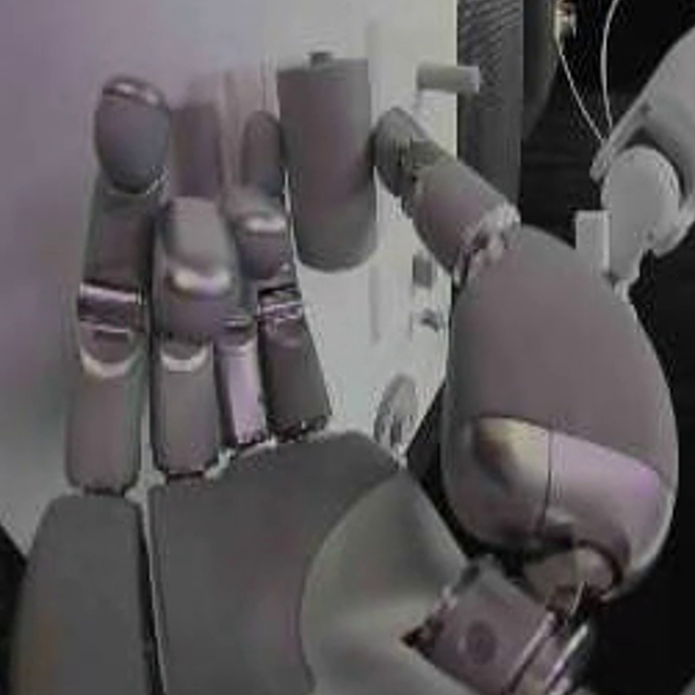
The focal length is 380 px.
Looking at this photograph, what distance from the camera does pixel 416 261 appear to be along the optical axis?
0.281m

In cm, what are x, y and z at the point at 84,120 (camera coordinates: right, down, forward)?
(-8.0, -4.9, 8.5)

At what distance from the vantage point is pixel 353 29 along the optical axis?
0.166 m

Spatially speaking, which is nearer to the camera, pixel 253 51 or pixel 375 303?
pixel 253 51

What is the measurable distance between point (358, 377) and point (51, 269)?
20.4 centimetres

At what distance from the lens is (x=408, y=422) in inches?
13.05

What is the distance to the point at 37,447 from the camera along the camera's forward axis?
0.330 ft

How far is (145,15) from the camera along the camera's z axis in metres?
0.087

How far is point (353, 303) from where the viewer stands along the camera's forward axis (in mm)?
236

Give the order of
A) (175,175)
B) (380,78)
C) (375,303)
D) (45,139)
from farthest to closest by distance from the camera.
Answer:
(375,303), (380,78), (175,175), (45,139)

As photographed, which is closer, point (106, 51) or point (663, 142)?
point (106, 51)

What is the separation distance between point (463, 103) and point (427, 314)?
173 millimetres

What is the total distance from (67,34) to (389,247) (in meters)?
0.212

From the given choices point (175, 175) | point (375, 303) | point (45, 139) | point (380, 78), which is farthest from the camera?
point (375, 303)

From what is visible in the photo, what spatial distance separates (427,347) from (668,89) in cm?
31.9

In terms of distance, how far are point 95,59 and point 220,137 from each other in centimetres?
5.3

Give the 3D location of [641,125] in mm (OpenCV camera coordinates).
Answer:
(298, -155, 275)

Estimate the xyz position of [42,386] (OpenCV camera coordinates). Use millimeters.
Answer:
(-96, 16, 98)

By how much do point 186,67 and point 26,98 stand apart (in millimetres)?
56

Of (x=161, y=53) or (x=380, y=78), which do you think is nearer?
(x=161, y=53)

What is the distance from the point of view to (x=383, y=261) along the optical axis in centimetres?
25.2

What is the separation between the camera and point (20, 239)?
8.1cm

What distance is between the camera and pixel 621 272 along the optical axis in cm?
29.6
